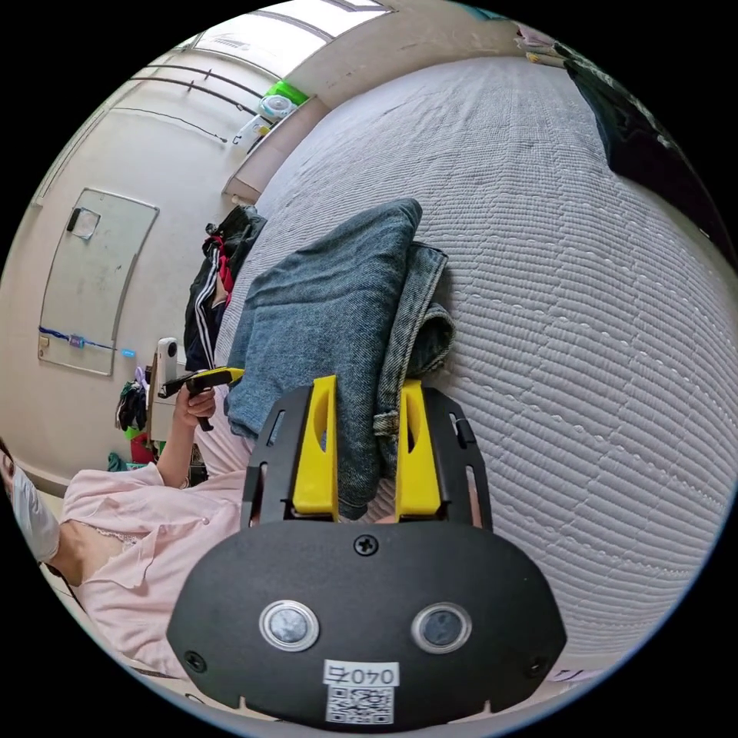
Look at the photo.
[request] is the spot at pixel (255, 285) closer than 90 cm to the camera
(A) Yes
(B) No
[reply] A
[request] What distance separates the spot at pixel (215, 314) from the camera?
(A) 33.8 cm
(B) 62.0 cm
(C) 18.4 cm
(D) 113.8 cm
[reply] B
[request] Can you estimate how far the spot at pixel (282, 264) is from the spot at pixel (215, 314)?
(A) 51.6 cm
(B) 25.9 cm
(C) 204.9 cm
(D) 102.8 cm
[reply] A
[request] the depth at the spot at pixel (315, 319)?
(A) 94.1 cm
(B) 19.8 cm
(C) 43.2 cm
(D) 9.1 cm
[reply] B
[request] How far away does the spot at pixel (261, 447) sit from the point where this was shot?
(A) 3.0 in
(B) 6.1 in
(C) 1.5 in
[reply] A
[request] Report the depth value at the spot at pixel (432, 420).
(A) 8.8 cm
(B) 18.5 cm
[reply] A
